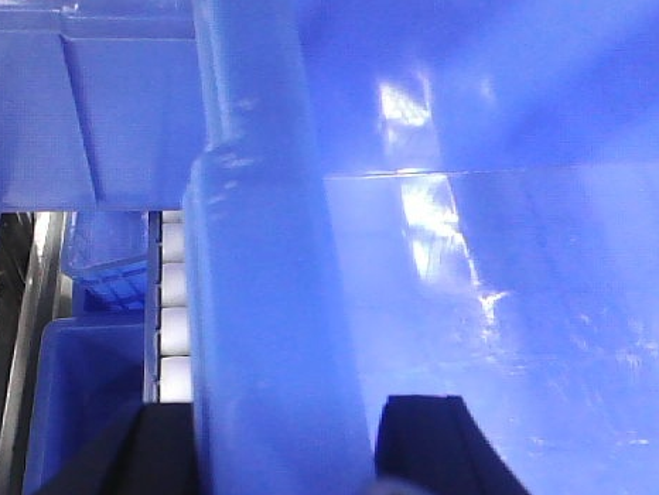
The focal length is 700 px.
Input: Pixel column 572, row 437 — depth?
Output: 28.9 centimeters
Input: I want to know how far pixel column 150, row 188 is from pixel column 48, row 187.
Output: 7.0 centimeters
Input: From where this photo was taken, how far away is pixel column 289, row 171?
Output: 13.0 centimeters
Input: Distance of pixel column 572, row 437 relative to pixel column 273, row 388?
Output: 22.0 centimeters
